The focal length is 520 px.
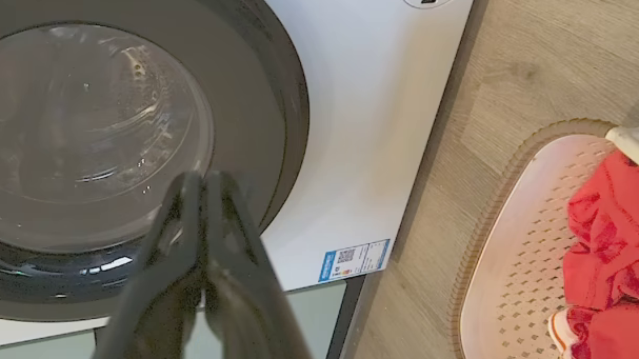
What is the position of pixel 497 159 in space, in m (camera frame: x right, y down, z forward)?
(0.205, -0.027, 0.680)

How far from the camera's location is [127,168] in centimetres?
58.6

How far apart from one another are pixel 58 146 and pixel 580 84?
0.54 meters

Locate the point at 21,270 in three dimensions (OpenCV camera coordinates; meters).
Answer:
(-0.346, 0.112, 0.572)

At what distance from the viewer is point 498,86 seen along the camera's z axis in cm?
65.5

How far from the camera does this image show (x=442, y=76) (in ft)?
2.22

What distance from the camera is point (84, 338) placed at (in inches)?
28.02

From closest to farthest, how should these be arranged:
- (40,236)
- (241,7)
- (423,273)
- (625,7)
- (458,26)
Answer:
1. (241,7)
2. (625,7)
3. (40,236)
4. (458,26)
5. (423,273)

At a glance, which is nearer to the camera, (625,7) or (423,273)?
(625,7)

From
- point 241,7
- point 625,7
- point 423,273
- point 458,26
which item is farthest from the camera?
point 423,273

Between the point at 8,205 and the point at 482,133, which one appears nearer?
the point at 8,205

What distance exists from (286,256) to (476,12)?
0.41m

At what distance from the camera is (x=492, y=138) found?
68.0 centimetres

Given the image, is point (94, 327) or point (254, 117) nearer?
point (254, 117)

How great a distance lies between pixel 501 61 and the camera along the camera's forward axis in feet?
2.12

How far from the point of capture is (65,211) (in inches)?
22.90

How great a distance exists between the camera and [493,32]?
0.65 metres

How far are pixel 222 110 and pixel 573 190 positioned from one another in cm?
31.9

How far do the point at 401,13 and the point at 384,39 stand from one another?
0.110ft

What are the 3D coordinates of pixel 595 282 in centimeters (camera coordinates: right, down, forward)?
(22.0, 8.1, 49.5)

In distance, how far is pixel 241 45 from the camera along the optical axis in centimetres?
48.9

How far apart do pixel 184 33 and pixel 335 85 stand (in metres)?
0.20

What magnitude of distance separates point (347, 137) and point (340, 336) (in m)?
0.47
